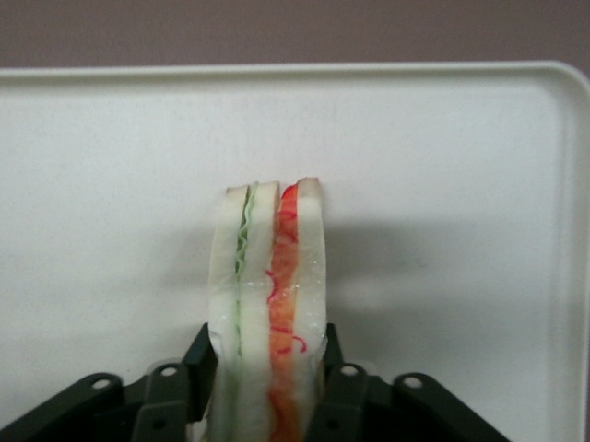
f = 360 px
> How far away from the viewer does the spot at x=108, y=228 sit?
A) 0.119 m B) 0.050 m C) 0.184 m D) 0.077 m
C) 0.184 m
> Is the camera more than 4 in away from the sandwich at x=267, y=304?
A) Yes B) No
A) Yes
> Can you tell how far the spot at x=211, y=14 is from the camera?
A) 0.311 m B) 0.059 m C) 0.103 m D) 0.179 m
D) 0.179 m
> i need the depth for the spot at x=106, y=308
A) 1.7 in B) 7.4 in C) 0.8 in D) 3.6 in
B) 7.4 in
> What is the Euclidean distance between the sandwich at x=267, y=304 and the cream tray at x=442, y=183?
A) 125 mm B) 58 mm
A) 125 mm
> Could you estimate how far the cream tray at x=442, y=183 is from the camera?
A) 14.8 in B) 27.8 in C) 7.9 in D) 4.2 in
C) 7.9 in
